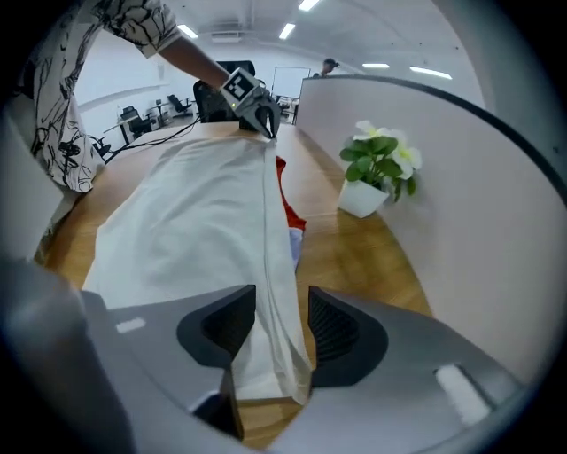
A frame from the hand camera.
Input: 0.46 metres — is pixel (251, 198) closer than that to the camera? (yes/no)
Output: yes
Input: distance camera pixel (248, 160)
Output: 0.272 metres
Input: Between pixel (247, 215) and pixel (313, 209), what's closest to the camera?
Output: pixel (247, 215)
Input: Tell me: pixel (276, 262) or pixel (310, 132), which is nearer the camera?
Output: pixel (276, 262)
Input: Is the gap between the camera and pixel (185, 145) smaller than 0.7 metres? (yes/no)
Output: yes
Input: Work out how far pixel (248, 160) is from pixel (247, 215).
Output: 0.157 metres
